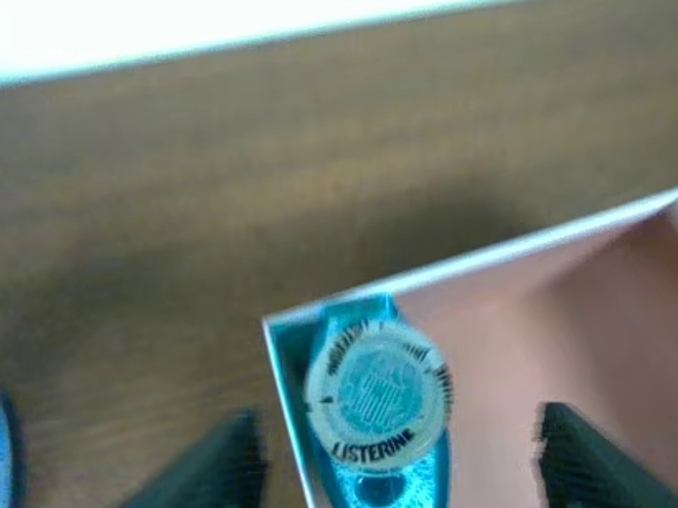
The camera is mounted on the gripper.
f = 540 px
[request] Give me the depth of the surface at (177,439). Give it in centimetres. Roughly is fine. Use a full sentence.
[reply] The camera sees the surface at (177,439) at a depth of 28 cm.
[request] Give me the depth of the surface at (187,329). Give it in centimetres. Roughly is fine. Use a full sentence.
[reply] The camera sees the surface at (187,329) at a depth of 31 cm.
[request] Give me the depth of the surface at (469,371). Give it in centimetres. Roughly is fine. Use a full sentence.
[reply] The camera sees the surface at (469,371) at a depth of 29 cm.
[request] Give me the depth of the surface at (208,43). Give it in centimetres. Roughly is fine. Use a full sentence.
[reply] The camera sees the surface at (208,43) at a depth of 39 cm.
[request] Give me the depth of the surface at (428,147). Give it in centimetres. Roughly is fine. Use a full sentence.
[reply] The camera sees the surface at (428,147) at a depth of 34 cm.
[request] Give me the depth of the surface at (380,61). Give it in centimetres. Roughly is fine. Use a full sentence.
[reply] The camera sees the surface at (380,61) at a depth of 38 cm.
